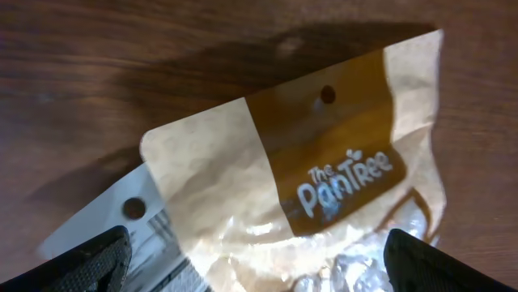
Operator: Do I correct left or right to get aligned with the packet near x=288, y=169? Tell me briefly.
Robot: From what I can see, right.
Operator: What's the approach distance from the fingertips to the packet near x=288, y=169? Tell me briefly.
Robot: 27 millimeters ahead.
